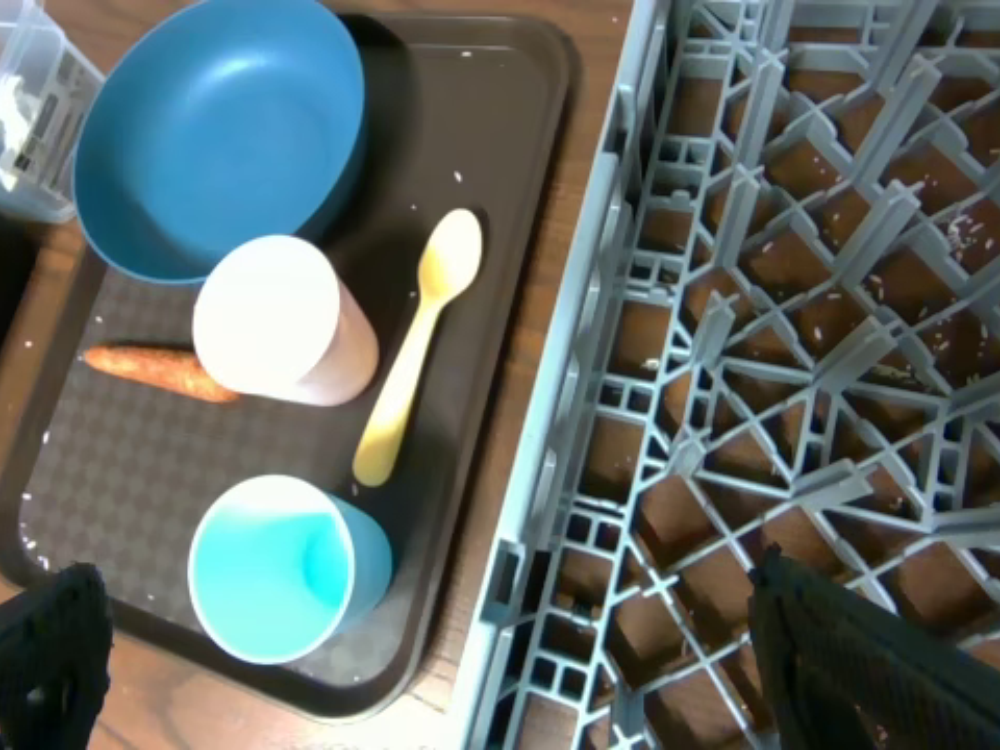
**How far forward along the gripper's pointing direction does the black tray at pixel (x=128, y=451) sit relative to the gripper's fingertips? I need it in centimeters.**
28.9 cm more.

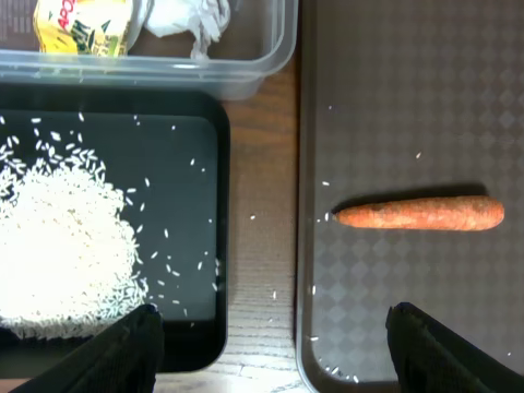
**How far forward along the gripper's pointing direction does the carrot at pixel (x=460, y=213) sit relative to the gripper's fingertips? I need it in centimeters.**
16.1 cm more.

